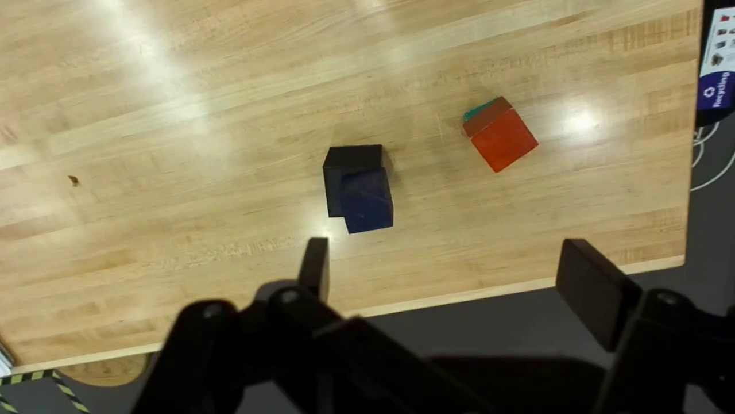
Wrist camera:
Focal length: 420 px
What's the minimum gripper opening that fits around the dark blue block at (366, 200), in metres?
Approx. 0.052 m
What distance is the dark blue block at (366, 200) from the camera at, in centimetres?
Approx. 43.0 cm
